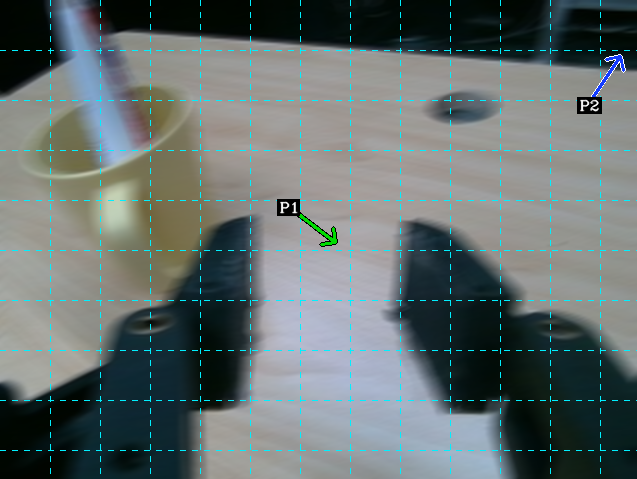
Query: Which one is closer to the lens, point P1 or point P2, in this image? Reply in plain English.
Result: Point P1 sits closer.
